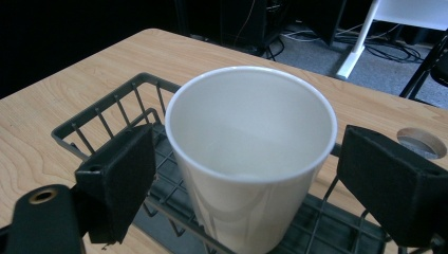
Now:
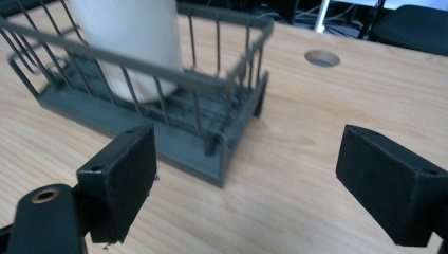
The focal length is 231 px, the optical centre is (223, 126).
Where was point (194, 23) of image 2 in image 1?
hidden
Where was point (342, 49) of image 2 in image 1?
[444, 128]
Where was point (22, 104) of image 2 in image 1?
hidden
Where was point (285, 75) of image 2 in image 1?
hidden
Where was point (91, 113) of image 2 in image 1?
[165, 232]
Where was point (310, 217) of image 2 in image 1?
out of view
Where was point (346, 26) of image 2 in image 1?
[388, 46]
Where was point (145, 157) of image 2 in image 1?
on the gripper
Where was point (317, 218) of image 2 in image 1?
out of view
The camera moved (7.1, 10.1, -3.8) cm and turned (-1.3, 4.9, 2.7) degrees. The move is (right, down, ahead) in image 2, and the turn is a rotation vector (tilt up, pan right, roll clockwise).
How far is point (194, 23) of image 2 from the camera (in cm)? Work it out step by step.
Same point in image 1: hidden, so can't triangulate
Depth by eye ≈ 41.7 cm
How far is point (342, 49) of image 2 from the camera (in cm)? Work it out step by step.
Same point in image 1: (444, 128)
Lens distortion: small
With the camera's turn undone = (444, 128) rotated by (1.3, -4.9, -2.7) degrees = (409, 114)
Shift in x = 409 - 342 = 67 px
Pixels from centre = 409 - 223 = 186 px
Depth = (focal length × move right - pixels from centre × move ahead) / shift = (231 × 7.1 - 186 × (-3.8)) / 67 = (1640.1 - (-706.8)) / 67 = 2346.9 / 67 = 35.0 cm
